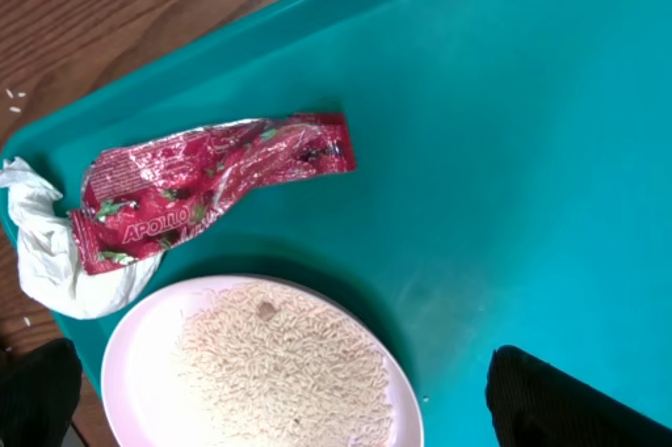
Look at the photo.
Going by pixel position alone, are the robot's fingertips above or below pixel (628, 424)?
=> above
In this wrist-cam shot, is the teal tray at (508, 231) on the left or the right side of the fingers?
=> right
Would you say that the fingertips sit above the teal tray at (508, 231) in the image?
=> no
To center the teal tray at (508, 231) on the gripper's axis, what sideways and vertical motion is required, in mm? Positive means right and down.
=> (105, 24)
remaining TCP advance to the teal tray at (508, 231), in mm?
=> 105
